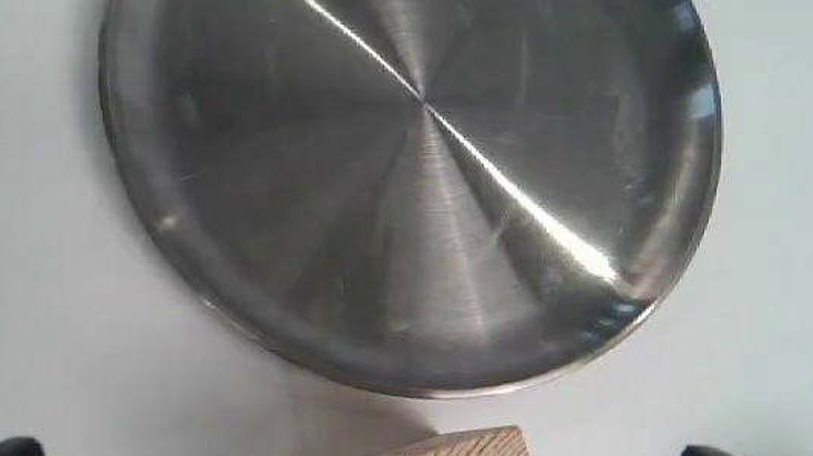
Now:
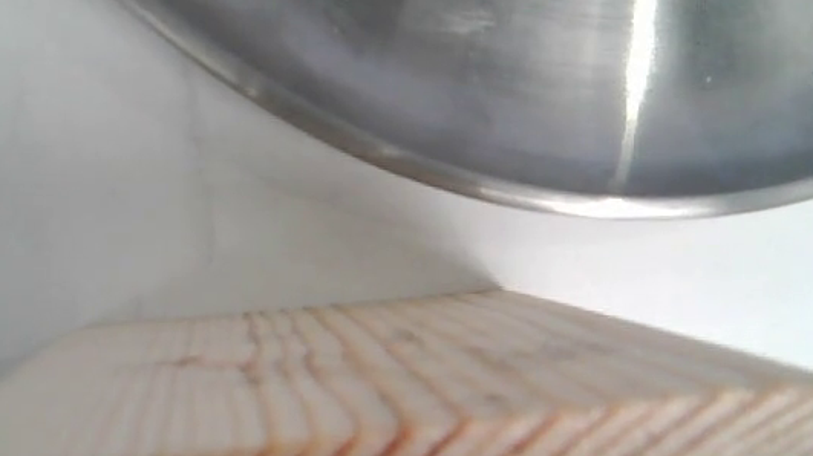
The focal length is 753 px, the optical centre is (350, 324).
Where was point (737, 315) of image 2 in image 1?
[562, 434]
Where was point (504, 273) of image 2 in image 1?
[443, 430]
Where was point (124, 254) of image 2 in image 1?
[269, 450]
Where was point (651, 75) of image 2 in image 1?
[488, 332]
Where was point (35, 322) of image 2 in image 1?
out of view
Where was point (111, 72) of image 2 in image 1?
[256, 373]
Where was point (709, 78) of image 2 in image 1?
[514, 329]
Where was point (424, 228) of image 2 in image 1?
[401, 416]
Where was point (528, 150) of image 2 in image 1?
[440, 374]
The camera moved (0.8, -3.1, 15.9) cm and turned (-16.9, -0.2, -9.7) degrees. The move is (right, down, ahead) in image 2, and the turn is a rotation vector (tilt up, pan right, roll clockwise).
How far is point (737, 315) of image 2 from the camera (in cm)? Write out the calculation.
Same point in image 1: (562, 434)
Lens distortion: small
With the camera's turn undone = (562, 434) rotated by (16.9, 0.2, 9.7) degrees = (561, 246)
Shift in x = 561 - 737 = -176 px
Pixels from centre = 561 - 350 = 211 px
Depth = (focal length * move right - pixels from centre * move ahead) / shift = (753 * 0.8 - 211 * 15.9) / (-176) = (602.4 - 3354.9) / (-176) = -2752.5 / (-176) = 15.6 cm
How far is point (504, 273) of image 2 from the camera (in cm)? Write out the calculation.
Same point in image 1: (443, 430)
Lens distortion: small
With the camera's turn undone = (443, 430) rotated by (16.9, 0.2, 9.7) degrees = (445, 222)
Shift in x = 445 - 504 = -59 px
Pixels from centre = 445 - 350 = 95 px
Depth = (focal length * move right - pixels from centre * move ahead) / shift = (753 * 0.8 - 95 * 15.9) / (-59) = (602.4 - 1510.5) / (-59) = -908.1 / (-59) = 15.4 cm
